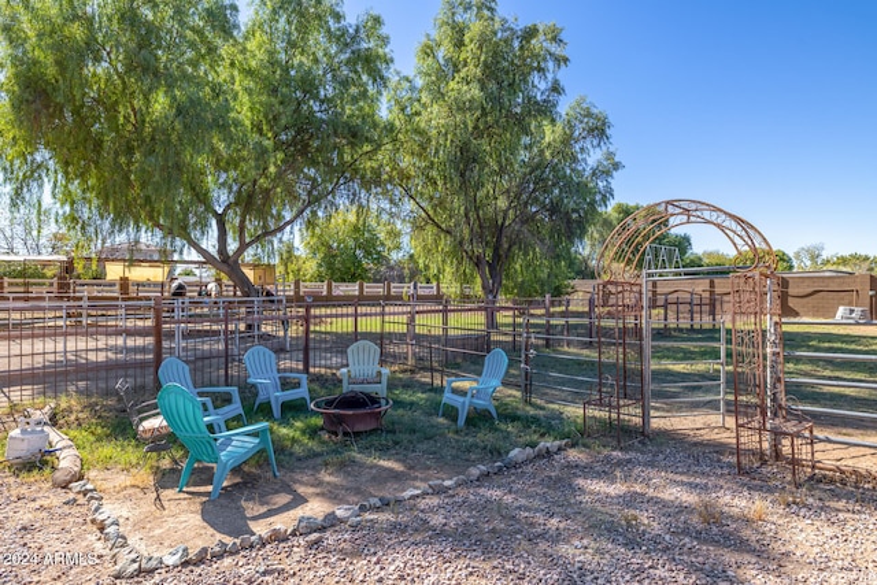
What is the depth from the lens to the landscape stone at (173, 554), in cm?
312.0
